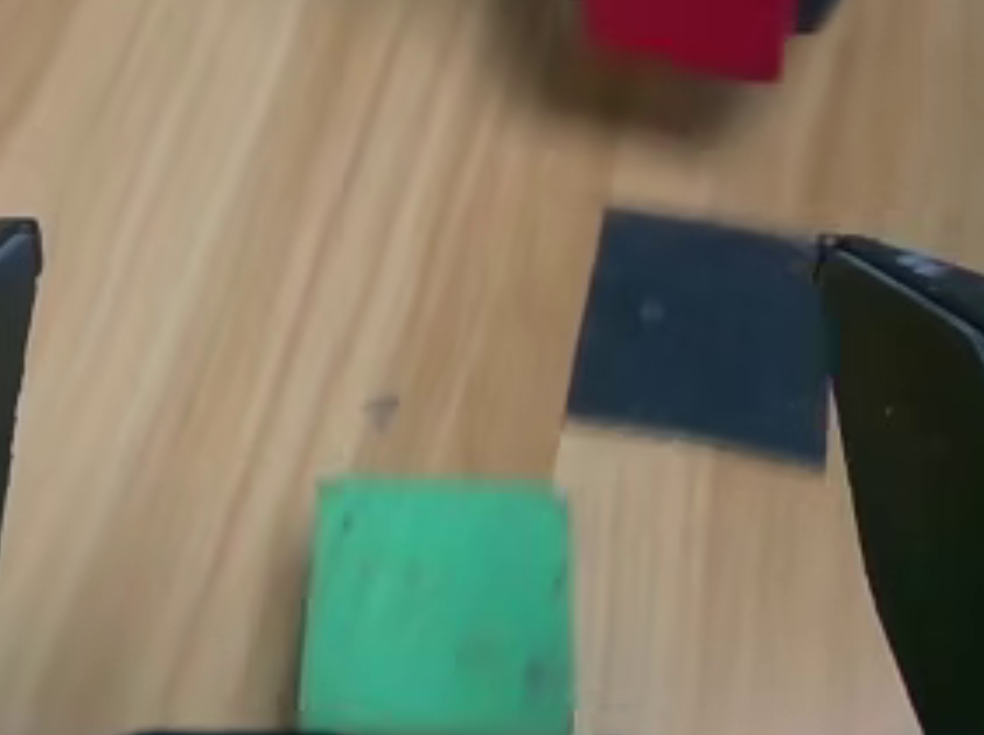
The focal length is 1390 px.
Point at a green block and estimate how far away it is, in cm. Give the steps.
Location: (442, 663)
Edges: (307, 636), (573, 643)
Apparent size = √((573 − 307)² + (643 − 636)²) = 266 px
Real size ≈ 3.8 cm
Depth = focal length × real size ÷ apparent size = 1390 × 3.8 ÷ 266 = 19.9 cm
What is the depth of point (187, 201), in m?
0.307
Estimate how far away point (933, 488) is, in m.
0.101
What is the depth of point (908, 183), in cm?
29.1
